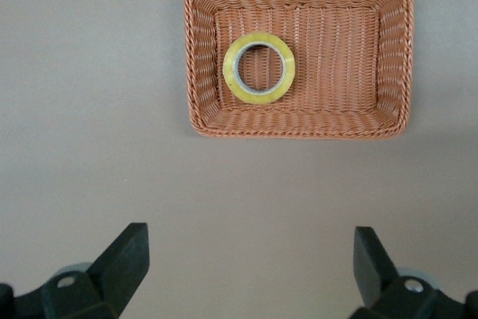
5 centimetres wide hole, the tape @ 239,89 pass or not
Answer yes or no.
no
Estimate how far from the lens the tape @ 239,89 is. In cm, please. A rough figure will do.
58 centimetres
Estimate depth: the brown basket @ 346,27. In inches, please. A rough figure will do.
23 inches
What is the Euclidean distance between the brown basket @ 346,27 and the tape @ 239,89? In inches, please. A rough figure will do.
8 inches
